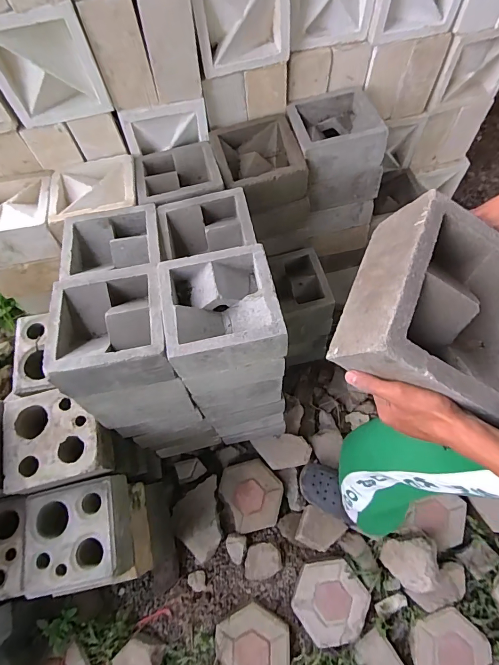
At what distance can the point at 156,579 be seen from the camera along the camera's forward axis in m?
1.081

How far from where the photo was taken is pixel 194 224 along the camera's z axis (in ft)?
2.664

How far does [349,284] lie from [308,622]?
39.81 inches

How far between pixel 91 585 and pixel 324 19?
4.371 feet

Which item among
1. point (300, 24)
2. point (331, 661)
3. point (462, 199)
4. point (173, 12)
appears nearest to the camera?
point (173, 12)

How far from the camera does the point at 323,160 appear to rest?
0.876m

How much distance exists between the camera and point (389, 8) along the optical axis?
0.826 meters

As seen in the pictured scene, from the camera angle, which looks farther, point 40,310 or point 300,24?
point 40,310

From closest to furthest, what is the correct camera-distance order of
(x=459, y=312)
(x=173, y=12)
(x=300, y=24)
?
(x=459, y=312) < (x=173, y=12) < (x=300, y=24)

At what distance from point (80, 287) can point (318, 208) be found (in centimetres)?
63.9

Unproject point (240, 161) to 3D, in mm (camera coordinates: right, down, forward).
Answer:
(-21, -420, 904)

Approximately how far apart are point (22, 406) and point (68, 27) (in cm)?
75.2

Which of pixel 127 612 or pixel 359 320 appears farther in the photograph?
pixel 127 612

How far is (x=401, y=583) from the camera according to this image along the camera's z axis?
40.27 inches

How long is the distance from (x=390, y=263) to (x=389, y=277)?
0.021 m

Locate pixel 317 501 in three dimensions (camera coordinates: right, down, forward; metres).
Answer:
(0.196, 0.485, 1.059)

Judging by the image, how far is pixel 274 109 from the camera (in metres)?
0.910

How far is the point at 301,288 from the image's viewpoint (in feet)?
3.463

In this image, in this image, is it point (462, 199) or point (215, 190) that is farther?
point (462, 199)

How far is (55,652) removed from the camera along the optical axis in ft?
3.190

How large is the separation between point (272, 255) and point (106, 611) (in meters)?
1.132

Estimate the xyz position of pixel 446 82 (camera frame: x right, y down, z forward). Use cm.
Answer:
(52.7, -67.2, 99.0)

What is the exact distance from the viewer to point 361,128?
899 millimetres
